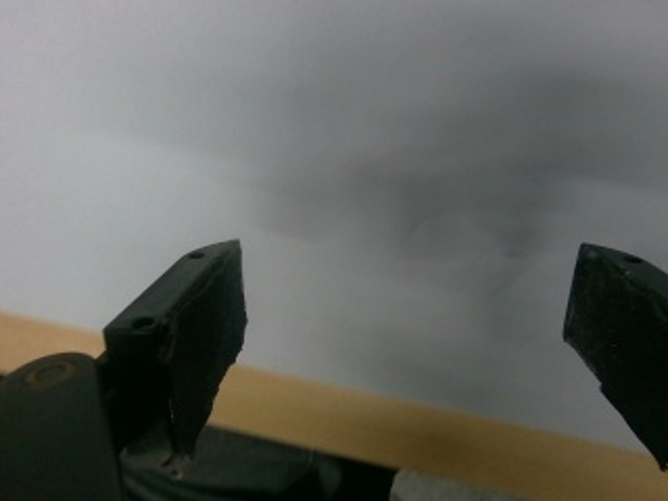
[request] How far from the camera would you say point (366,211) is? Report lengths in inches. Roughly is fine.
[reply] It's roughly 5 in from the lens.
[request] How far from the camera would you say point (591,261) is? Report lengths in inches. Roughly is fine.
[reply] It's roughly 3 in from the lens.
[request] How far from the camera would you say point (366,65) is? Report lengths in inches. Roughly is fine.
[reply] It's roughly 5 in from the lens.
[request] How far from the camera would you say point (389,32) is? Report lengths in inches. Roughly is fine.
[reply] It's roughly 5 in from the lens.
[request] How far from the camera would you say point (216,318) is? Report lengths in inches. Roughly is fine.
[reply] It's roughly 3 in from the lens.
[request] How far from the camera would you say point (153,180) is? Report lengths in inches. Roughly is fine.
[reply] It's roughly 6 in from the lens.
